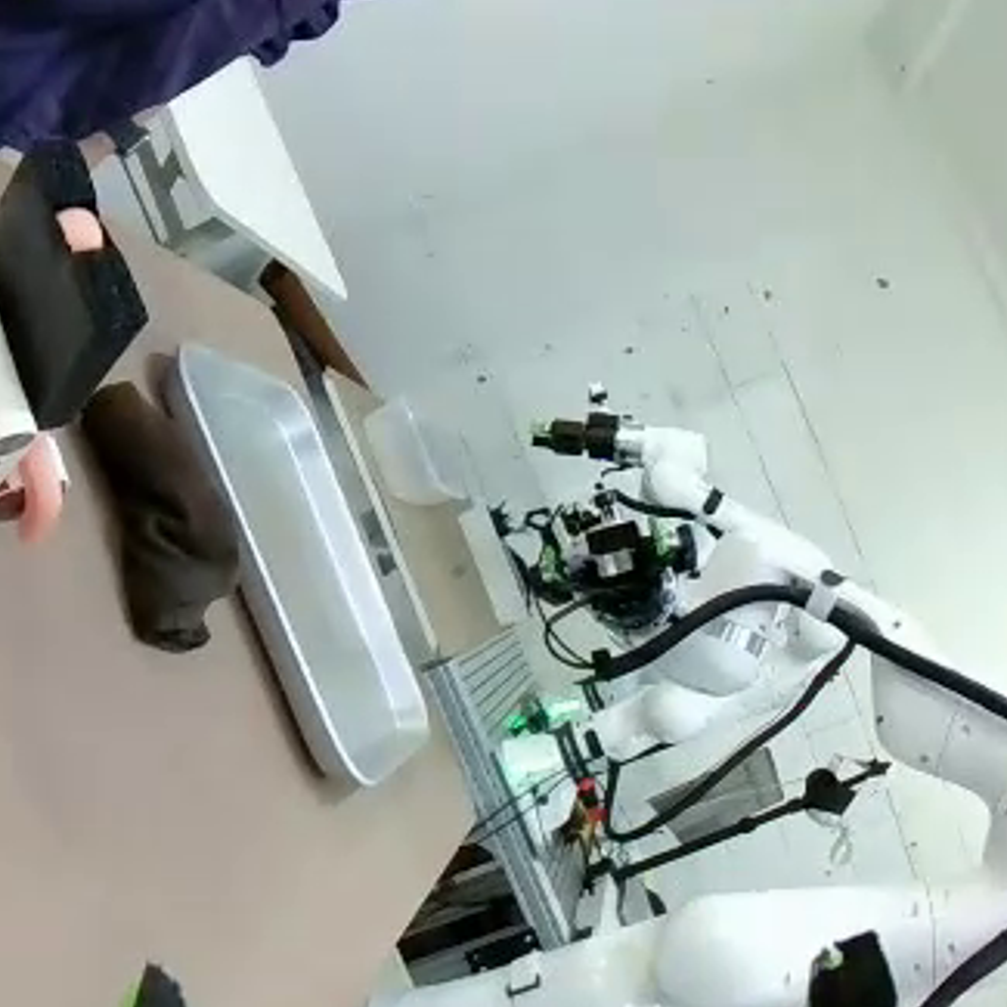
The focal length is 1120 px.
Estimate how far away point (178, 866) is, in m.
0.579
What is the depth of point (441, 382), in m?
3.766
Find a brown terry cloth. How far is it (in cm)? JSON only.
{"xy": [178, 540], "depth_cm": 65.3}
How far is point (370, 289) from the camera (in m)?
3.748
